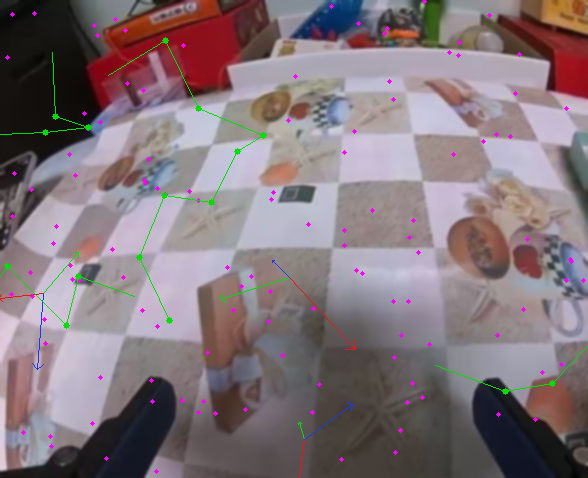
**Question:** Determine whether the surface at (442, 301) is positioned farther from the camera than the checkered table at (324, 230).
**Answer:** no

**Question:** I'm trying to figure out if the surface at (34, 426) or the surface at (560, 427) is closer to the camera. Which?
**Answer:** The surface at (560, 427) is nearer.

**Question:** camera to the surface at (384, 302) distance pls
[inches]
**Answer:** 7.1 inches.

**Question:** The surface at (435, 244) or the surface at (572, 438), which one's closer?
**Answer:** Closer: the surface at (572, 438)

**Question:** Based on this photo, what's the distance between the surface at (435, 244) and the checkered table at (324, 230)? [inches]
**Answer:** ~2.8 inches

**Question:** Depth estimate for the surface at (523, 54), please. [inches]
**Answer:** Estimated at 15.1 inches.

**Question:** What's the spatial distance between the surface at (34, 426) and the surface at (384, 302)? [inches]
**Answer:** About 9.5 inches.

